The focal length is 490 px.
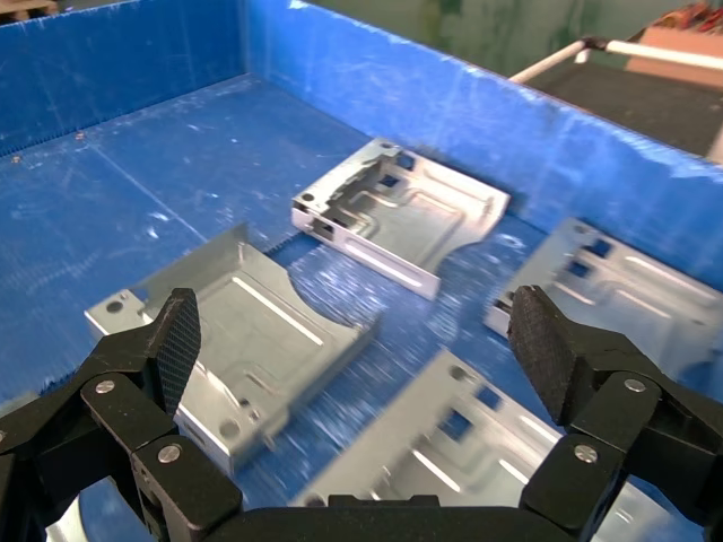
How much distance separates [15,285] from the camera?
28.0cm

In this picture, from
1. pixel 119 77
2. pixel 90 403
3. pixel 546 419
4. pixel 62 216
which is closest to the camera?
pixel 90 403

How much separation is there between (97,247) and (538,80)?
1228mm

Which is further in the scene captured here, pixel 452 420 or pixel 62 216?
pixel 62 216

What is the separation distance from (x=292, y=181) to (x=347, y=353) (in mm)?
173

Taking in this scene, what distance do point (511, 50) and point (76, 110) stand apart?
3478mm

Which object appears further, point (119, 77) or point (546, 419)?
point (119, 77)

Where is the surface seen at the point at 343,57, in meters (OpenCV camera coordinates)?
(-0.016, -0.189, 0.435)

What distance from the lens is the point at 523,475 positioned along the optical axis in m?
0.233

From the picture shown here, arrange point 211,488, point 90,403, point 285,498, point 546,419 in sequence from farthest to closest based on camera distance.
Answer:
1. point 546,419
2. point 285,498
3. point 90,403
4. point 211,488

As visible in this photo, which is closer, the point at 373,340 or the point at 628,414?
the point at 628,414

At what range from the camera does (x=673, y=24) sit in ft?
4.432

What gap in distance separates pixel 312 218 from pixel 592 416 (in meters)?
0.254

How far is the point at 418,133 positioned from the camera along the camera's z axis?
0.428m

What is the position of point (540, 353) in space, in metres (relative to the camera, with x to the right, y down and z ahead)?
(0.050, 0.023, 0.142)

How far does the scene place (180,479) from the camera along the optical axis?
76 millimetres

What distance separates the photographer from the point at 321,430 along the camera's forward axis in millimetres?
241

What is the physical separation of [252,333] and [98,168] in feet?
0.672

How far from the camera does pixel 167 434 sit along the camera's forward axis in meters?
0.087

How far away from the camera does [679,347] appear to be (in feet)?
0.973

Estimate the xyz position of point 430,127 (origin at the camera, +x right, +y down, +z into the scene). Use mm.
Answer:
(57, -120, 417)

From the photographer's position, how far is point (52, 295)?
0.279 m

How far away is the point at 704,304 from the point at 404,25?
4.028 m
